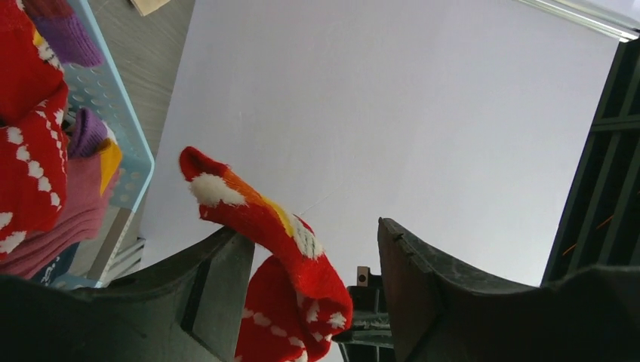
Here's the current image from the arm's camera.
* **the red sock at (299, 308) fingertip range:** 49 mm
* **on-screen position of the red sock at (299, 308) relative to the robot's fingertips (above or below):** below
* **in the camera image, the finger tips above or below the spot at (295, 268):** above
